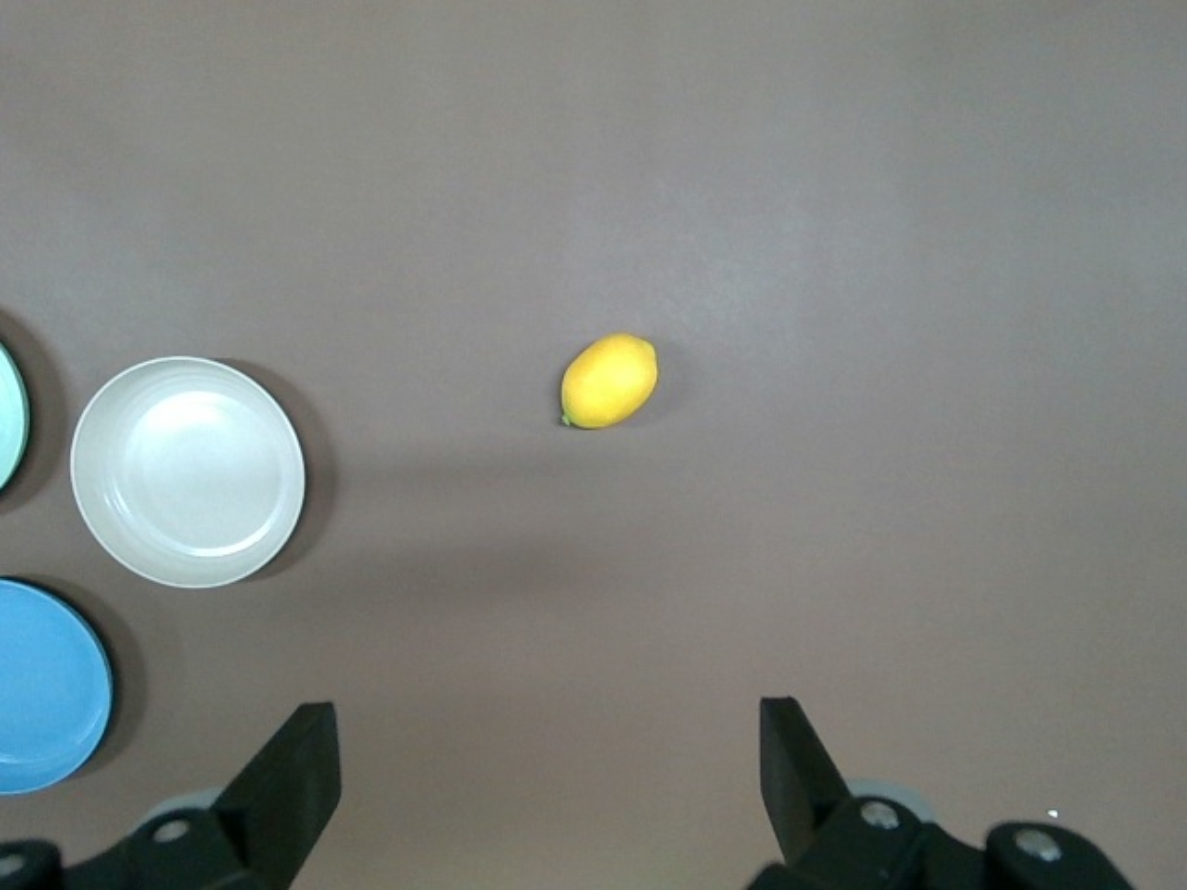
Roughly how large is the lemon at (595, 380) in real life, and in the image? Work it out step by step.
True span ≈ 7.5 cm
Opposite edges: (562, 380), (657, 380)
Span in pixels = 657 - 562 = 95 px
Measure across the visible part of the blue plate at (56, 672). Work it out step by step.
True span ≈ 16.7 cm
Opposite edges: (56, 597), (56, 781)
Span in pixels = 781 - 597 = 184 px
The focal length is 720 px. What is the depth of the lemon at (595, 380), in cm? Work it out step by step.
Distance from the camera = focal length · true span / span in pixels = 720 · 7.5 / 95 = 56.8 cm
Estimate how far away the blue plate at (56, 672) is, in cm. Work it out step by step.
Distance from the camera = focal length · true span / span in pixels = 720 · 16.7 / 184 = 65.3 cm
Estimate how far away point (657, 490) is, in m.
0.62
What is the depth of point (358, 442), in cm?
61.4
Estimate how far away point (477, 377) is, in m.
0.61
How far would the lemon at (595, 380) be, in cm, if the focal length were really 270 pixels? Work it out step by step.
Distance from the camera = focal length · true span / span in pixels = 270 · 7.5 / 95 = 21.3 cm
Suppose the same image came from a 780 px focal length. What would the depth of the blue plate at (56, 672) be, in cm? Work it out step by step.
Distance from the camera = focal length · true span / span in pixels = 780 · 16.7 / 184 = 70.8 cm
